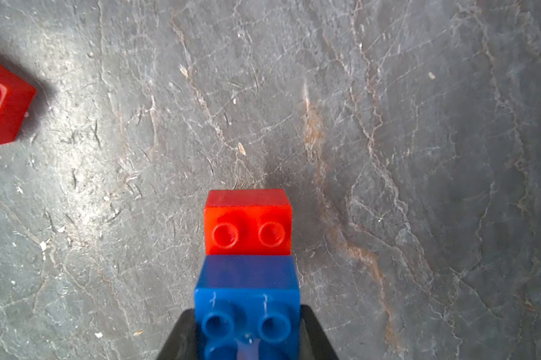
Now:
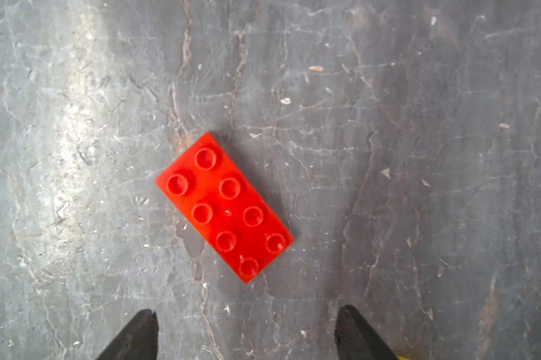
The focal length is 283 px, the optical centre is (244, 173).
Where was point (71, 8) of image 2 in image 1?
out of view
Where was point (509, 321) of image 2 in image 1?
[342, 136]
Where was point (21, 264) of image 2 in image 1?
out of view
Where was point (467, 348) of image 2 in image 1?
[300, 179]
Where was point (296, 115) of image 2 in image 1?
out of view
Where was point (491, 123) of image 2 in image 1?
out of view
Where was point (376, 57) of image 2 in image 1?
out of view
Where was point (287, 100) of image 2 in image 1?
out of view
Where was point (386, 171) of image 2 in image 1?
out of view
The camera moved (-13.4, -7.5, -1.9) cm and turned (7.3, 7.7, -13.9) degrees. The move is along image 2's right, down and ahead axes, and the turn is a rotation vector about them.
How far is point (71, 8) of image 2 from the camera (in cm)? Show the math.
Same point in image 1: out of view, so can't triangulate
Depth by eye: about 12.7 cm
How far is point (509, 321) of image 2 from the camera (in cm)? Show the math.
Same point in image 1: (342, 136)
Lens distortion: small, but non-square pixels can throw off triangulation
Depth by eye: about 17.8 cm
